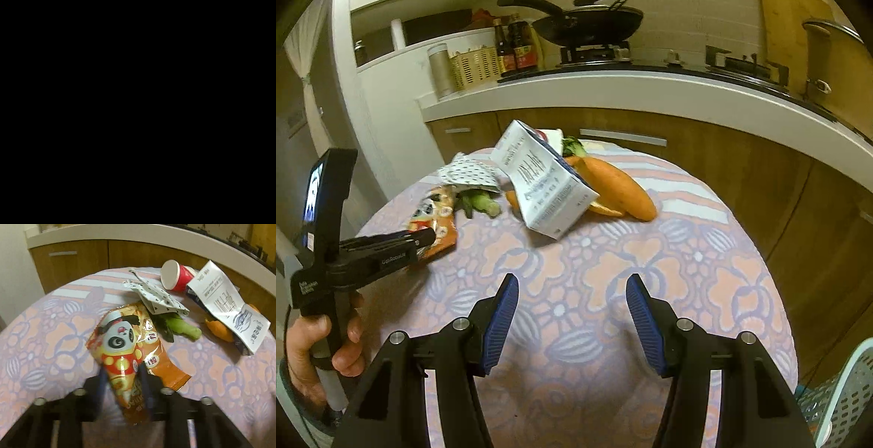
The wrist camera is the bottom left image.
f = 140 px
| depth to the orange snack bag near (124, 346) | 113 mm. |
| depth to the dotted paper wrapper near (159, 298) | 142 mm. |
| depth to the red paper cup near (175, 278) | 187 mm. |
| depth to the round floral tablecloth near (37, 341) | 132 mm. |
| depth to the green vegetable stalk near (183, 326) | 157 mm. |
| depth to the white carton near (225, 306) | 144 mm. |
